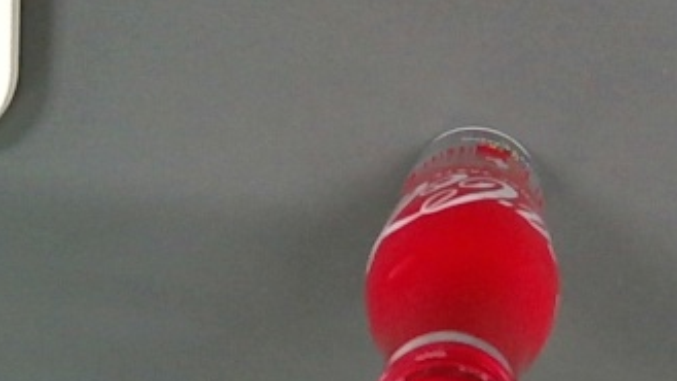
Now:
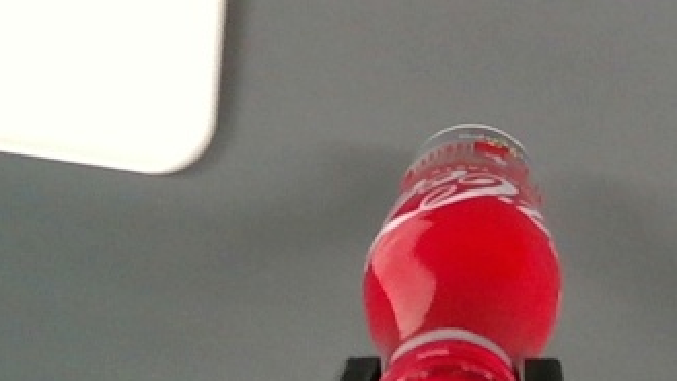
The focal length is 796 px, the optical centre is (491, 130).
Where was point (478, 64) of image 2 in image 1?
out of view
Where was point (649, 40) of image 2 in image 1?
out of view
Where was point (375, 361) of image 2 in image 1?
on the gripper
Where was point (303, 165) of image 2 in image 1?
[147, 134]
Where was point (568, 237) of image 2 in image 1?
hidden
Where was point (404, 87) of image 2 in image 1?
[280, 23]
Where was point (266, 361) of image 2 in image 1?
out of view
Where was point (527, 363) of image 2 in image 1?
on the gripper
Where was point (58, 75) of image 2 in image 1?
out of view
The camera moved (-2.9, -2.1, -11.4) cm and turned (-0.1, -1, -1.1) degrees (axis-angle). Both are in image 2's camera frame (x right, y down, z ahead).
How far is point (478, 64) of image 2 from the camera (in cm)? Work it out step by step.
Match in image 1: out of view, so can't triangulate
Depth by eye ≈ 42.0 cm
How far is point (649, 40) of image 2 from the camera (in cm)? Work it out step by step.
Match in image 1: out of view, so can't triangulate
Depth by eye ≈ 41.7 cm
